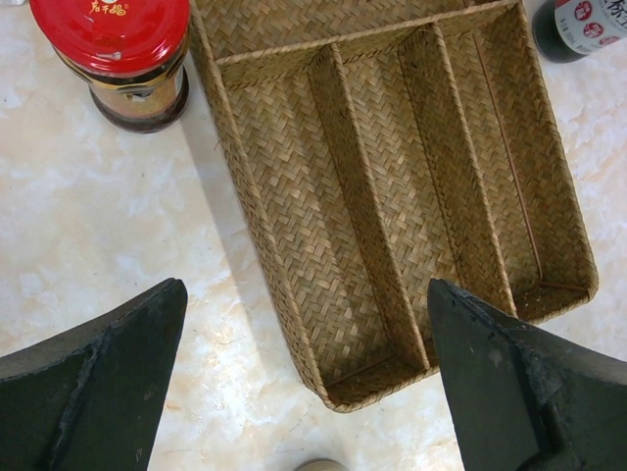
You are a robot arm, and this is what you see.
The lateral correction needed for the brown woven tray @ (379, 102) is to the right.
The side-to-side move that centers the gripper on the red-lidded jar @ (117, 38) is 8 cm to the left.
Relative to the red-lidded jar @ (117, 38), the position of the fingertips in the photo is lower.
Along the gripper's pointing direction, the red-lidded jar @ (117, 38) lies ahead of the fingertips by 10 cm.
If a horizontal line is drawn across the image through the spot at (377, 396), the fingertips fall above it.
